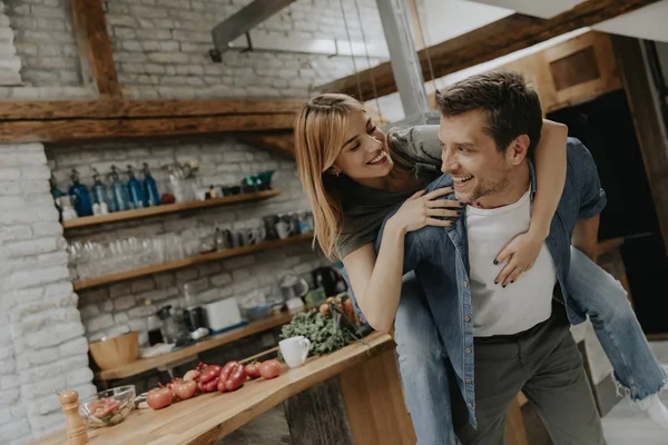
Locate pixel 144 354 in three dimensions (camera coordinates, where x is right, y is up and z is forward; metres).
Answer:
(-1.45, -1.01, 4.45)

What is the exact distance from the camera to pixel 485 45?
16.6 feet

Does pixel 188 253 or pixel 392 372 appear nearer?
pixel 392 372

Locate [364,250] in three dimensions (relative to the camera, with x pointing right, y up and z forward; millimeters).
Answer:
(88, -82, 1672)

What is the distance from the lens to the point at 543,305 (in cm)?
169

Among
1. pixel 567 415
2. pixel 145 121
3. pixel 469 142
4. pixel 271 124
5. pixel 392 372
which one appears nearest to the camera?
pixel 469 142

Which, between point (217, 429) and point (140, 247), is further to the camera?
point (140, 247)

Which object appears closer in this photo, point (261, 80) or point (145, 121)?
point (145, 121)

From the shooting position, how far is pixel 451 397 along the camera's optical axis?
68.2 inches

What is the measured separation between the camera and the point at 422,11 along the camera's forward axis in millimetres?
7664

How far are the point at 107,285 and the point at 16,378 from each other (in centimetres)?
98

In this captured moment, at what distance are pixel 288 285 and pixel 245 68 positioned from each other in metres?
2.24

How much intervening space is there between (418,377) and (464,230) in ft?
1.45

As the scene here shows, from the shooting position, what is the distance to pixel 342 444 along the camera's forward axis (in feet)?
8.08

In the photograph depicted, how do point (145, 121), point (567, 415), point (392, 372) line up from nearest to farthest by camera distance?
point (567, 415)
point (392, 372)
point (145, 121)

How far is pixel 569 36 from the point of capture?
19.2ft

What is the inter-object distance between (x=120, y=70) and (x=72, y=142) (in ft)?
2.64

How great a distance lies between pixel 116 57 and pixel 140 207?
53.3 inches

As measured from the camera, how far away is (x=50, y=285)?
4.11 m

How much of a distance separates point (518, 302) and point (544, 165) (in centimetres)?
39

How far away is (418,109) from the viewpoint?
4438 millimetres

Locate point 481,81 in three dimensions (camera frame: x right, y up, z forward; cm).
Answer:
(37, 36, 148)

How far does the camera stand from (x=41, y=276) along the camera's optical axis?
407 centimetres
